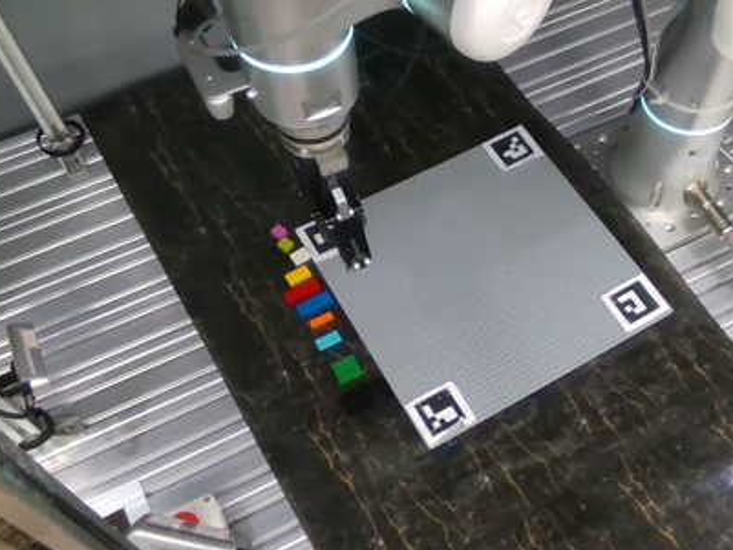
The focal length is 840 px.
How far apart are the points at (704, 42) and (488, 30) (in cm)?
42.7
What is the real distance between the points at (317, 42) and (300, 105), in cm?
6.7
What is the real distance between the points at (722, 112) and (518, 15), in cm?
50.8
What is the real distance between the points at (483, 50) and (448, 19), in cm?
3.5
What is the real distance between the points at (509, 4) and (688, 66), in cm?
44.4
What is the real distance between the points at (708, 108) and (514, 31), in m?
0.47
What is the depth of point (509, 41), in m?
0.65
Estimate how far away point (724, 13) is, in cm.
89.5
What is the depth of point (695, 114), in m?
1.05
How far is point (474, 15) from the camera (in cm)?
61.3
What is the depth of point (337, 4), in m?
0.65
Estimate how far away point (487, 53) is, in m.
0.65
